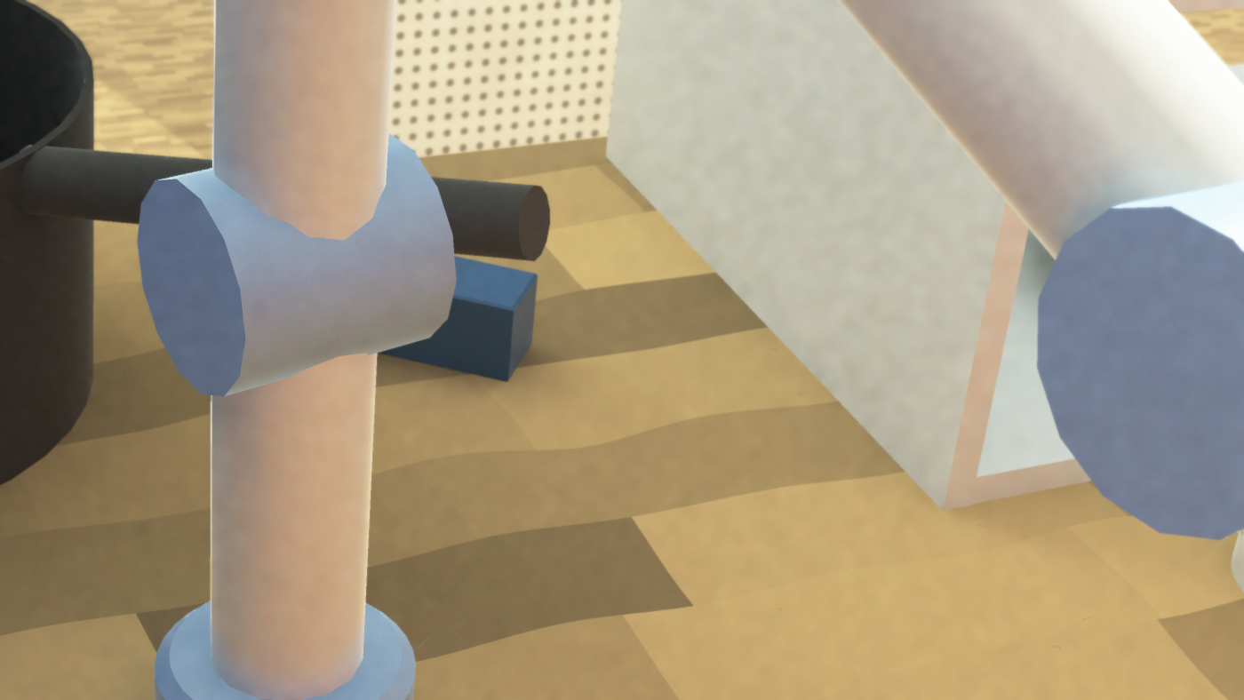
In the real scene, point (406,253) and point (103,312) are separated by thirteen inches, point to point.
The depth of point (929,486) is thirty-one inches.
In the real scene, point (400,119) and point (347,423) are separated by sixty-six inches, point to point.
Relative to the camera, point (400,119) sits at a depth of eighty-eight inches.
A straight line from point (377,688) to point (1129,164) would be thirteen inches long.
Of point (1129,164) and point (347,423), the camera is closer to point (1129,164).
